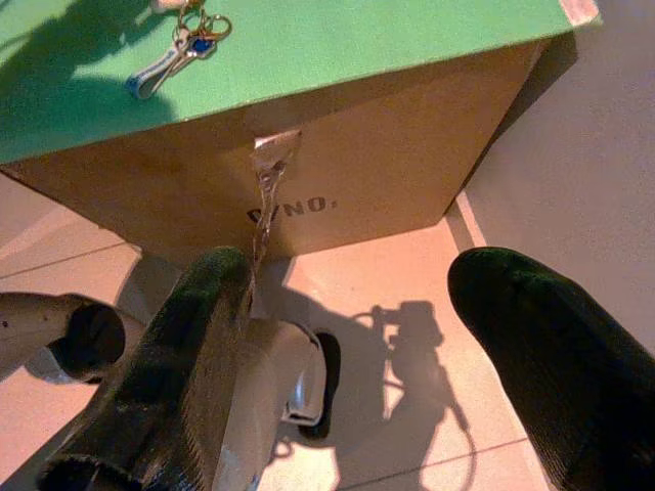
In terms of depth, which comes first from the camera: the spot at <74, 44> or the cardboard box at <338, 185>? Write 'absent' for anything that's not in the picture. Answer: spot at <74, 44>
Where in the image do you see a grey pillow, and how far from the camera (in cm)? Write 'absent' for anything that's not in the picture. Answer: absent
